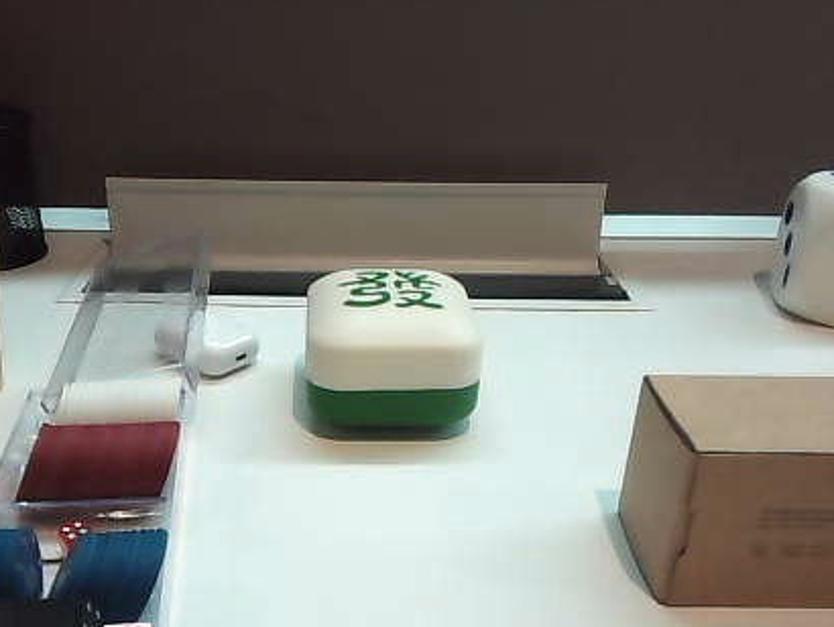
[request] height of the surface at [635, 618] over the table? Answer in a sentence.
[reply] It's 0.0 cm up.
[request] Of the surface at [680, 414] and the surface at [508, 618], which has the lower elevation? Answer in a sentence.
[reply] The surface at [508, 618] is lower.
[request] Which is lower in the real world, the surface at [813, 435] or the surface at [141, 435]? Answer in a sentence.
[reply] It's the surface at [141, 435].
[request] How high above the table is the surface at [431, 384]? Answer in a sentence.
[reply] Its height is 3.2 cm.
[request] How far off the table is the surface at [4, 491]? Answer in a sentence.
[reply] It's 1.5 cm up.
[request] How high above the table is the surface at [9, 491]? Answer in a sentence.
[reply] Its height is 1.6 cm.
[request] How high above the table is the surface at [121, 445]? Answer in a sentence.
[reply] It's 3.5 cm up.
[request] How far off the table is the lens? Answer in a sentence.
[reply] It's 22.9 cm up.
